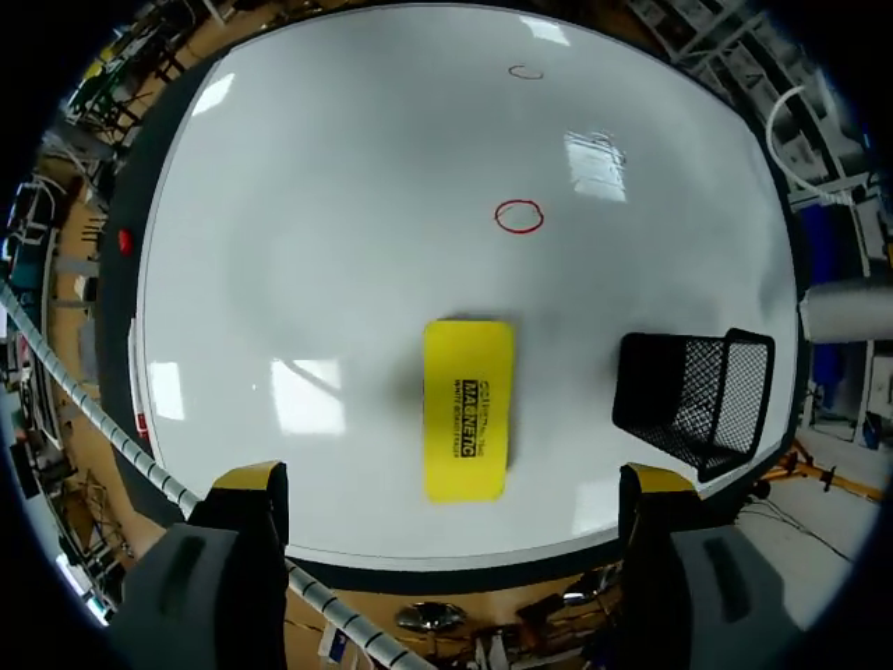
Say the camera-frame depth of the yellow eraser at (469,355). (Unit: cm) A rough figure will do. 16 centimeters
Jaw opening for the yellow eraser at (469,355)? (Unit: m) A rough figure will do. 0.05 meters
